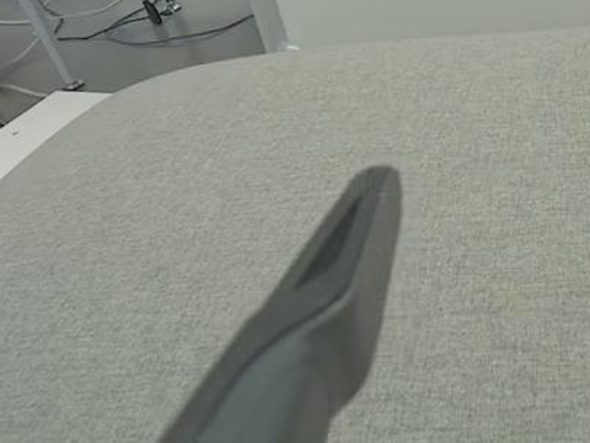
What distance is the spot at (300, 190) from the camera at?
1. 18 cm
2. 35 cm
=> 2
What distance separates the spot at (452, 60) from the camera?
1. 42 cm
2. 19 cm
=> 1
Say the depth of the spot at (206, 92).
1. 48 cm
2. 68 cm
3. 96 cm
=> 1
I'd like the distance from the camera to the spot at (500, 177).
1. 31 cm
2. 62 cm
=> 1
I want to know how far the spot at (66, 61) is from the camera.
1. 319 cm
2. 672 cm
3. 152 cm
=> 3
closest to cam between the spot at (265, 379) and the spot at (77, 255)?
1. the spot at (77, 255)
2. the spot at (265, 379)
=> 2
